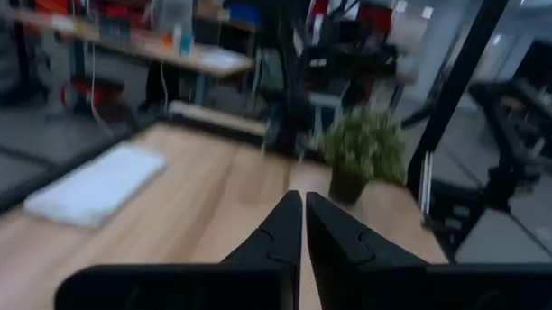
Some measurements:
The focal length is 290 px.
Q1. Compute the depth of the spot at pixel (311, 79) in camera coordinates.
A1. 530 millimetres

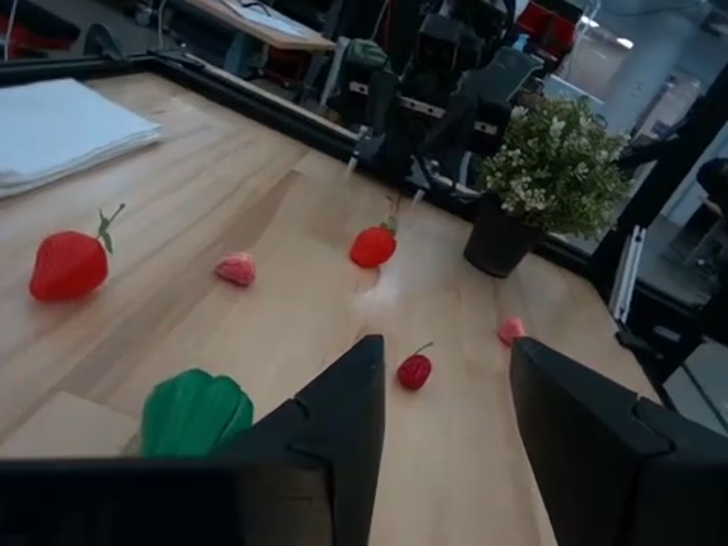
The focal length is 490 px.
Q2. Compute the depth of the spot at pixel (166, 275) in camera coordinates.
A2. 357 millimetres

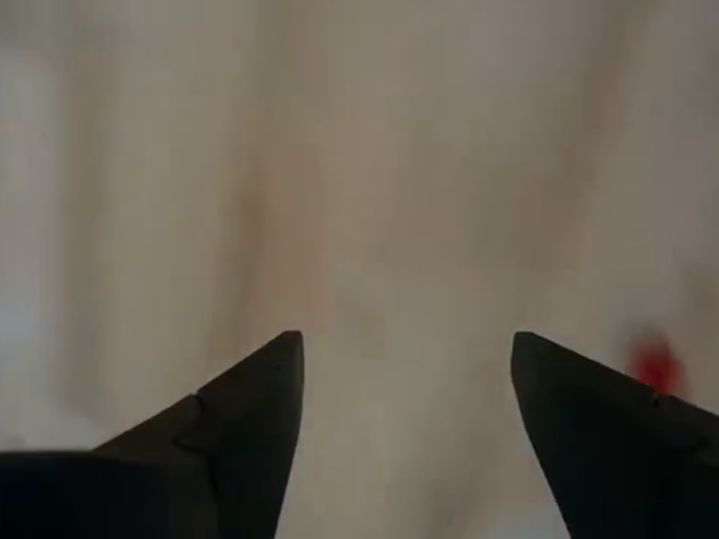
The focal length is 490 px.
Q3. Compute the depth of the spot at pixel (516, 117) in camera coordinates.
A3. 190 millimetres

